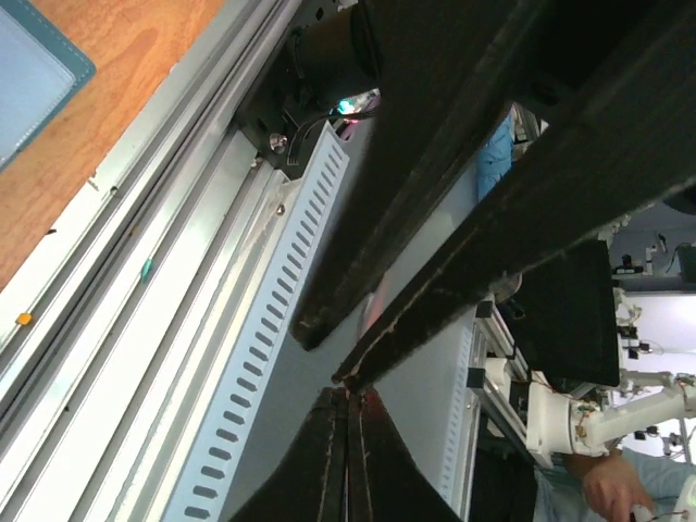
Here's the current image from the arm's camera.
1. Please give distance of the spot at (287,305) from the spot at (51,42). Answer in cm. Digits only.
20.9
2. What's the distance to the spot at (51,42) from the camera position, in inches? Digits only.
7.6
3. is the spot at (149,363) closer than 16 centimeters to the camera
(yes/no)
no
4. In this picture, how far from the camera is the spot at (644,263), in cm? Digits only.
342.9
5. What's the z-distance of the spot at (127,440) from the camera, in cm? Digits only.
22.2
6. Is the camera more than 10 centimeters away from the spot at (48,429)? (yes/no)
yes
